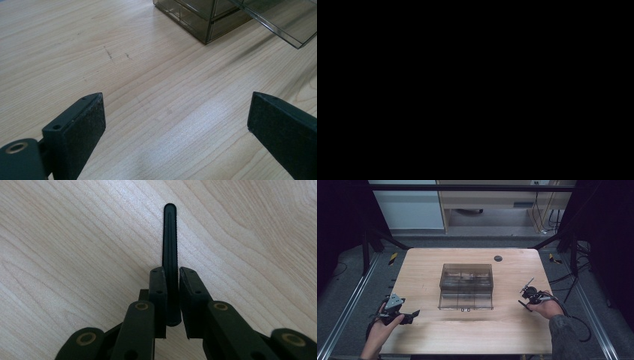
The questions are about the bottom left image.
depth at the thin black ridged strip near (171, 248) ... 4.2 inches
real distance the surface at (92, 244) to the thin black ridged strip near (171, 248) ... 2.0 inches
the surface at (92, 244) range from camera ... 4.2 inches
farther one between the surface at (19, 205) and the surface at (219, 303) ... The surface at (19, 205)
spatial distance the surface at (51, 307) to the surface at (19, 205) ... 2.7 inches
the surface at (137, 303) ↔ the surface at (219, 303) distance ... 1.4 inches
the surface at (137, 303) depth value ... 2.8 inches
